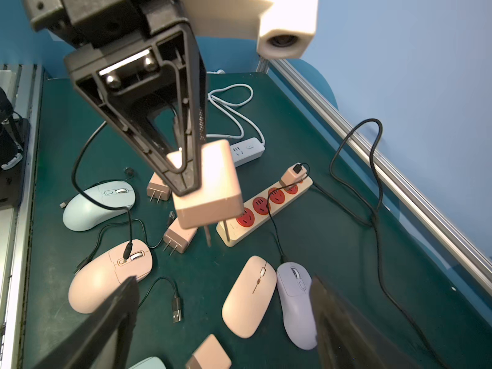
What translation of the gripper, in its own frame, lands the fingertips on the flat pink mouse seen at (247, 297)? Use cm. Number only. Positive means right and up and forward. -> +4.2, -21.4, +14.8
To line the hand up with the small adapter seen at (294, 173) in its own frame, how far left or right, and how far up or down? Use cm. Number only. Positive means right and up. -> +15.8, -10.7
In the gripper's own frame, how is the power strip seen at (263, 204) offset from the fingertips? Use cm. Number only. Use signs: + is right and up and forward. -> +8.9, -15.3, +29.7
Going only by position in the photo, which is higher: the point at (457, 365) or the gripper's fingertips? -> The gripper's fingertips.
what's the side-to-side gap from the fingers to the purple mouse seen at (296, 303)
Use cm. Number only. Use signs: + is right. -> +12.2
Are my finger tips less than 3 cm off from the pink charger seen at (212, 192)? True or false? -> False.
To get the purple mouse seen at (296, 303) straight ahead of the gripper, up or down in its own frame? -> down
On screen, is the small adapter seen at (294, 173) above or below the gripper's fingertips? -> Above.
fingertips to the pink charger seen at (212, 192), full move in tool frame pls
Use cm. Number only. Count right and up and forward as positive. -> -0.5, +2.1, +5.1
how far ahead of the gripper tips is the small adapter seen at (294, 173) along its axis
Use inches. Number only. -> 13.3
